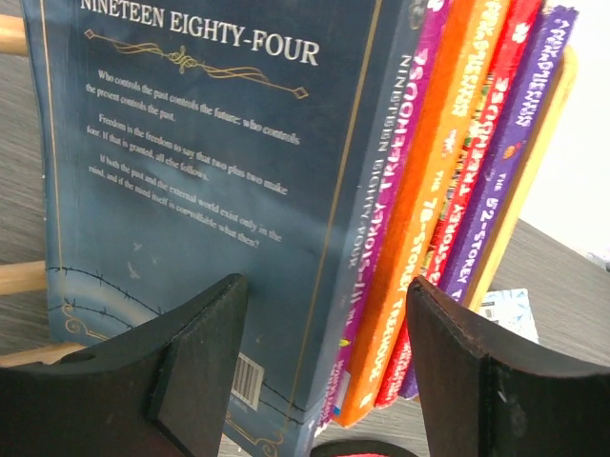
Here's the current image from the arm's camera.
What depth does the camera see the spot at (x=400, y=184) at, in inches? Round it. 5 in.
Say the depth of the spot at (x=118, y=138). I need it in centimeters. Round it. 16 cm.
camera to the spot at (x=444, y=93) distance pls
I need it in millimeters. 126 mm.
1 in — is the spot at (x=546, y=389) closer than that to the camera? No.
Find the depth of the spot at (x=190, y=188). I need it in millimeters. 149 mm.
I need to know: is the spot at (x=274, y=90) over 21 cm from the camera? No.
